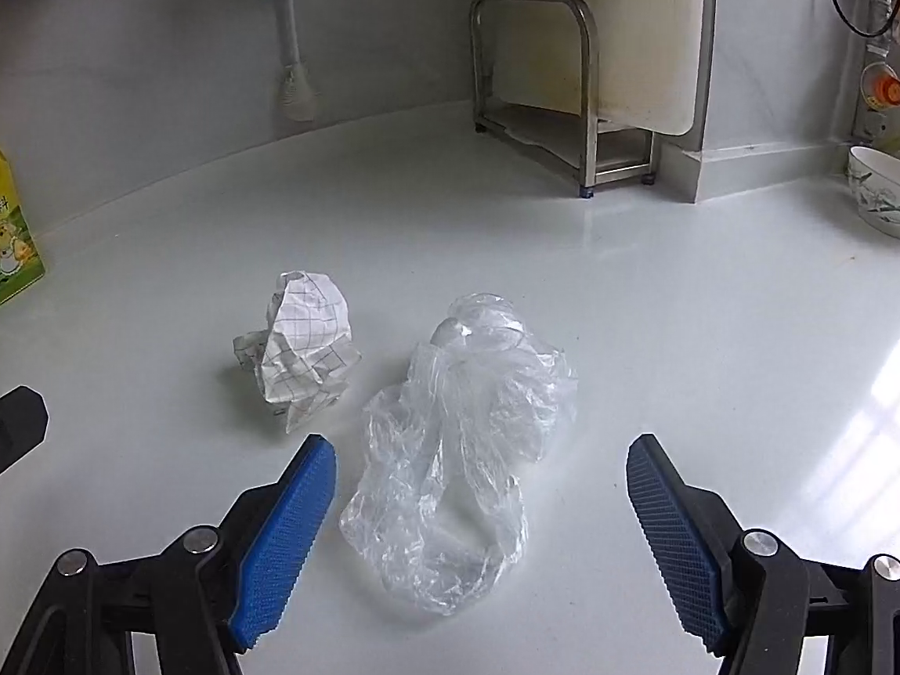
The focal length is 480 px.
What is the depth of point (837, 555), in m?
0.143
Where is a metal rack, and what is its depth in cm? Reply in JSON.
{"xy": [563, 141], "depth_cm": 40.2}
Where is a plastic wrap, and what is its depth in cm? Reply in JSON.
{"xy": [485, 402], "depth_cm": 17.0}
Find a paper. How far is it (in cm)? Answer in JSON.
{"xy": [302, 359], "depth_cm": 19.9}
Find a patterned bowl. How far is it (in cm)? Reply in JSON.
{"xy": [885, 186], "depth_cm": 30.4}
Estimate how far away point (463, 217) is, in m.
0.362
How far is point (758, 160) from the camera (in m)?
0.376
